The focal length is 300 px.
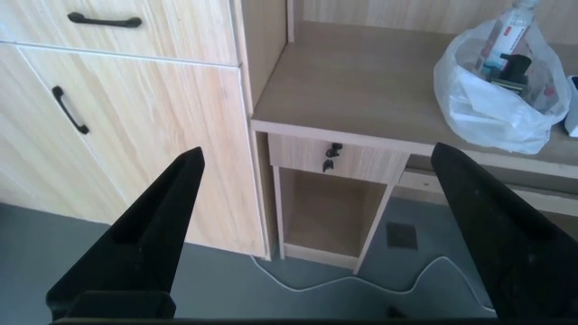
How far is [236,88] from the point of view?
48.3 centimetres

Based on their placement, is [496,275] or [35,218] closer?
[496,275]

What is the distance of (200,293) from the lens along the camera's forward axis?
89.8 centimetres

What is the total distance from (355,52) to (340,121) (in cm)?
23.1

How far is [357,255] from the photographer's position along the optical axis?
34.50 inches

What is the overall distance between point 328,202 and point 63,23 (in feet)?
2.589

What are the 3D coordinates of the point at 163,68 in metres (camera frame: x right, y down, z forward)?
(-0.198, -0.160, 0.477)

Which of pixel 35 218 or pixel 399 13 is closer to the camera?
pixel 399 13

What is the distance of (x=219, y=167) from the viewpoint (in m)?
0.635

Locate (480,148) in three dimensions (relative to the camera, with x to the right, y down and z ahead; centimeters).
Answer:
(31.6, -3.1, 48.0)

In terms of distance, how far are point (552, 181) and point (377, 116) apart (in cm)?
34.7

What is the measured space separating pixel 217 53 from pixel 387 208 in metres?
0.855

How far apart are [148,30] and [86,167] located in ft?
1.528

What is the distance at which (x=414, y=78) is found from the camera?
0.601m

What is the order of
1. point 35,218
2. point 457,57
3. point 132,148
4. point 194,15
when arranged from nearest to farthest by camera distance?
point 194,15 < point 457,57 < point 132,148 < point 35,218

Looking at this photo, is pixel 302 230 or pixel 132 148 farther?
pixel 302 230

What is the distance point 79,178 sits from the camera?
77.8 cm

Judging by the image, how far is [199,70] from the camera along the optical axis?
47.0 centimetres

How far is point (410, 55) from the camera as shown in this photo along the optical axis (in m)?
0.654

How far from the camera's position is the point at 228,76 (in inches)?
18.39

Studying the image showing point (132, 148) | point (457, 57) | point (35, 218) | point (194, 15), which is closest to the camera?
point (194, 15)

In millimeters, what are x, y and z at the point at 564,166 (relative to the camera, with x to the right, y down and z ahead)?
(439, -2, 466)

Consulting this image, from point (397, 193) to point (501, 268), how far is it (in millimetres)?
1086
